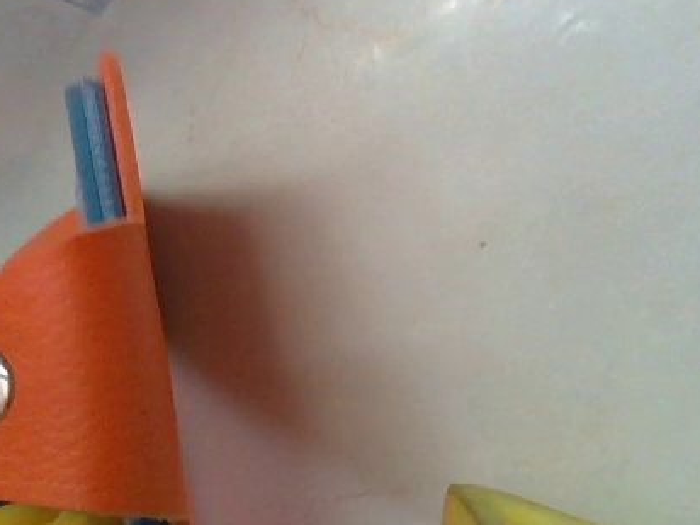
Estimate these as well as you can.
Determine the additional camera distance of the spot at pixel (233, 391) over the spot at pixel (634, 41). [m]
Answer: 0.051
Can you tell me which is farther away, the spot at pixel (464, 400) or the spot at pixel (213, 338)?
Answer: spot at pixel (213, 338)
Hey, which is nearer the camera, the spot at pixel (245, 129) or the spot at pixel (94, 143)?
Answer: spot at pixel (94, 143)
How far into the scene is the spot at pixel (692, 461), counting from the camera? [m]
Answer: 0.086
